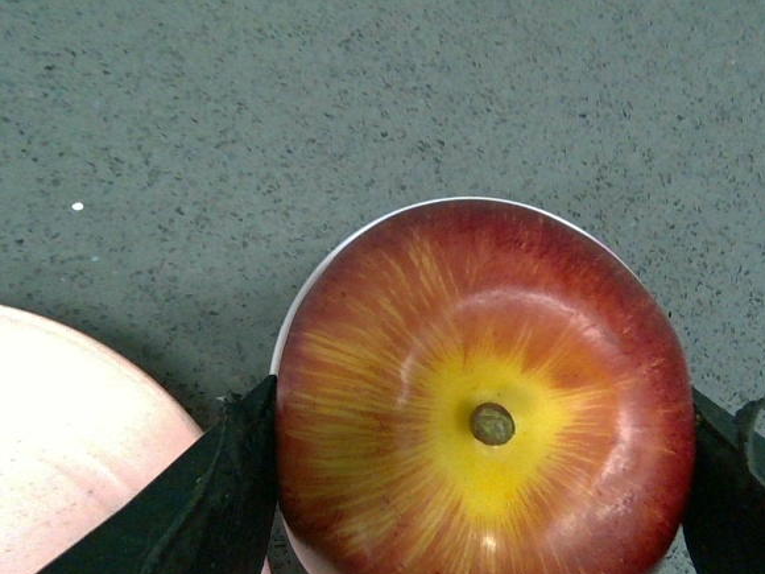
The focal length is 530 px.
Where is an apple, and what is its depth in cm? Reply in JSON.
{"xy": [484, 418], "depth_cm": 7.6}
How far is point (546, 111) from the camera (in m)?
0.24
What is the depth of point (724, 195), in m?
0.24
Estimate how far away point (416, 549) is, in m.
0.07
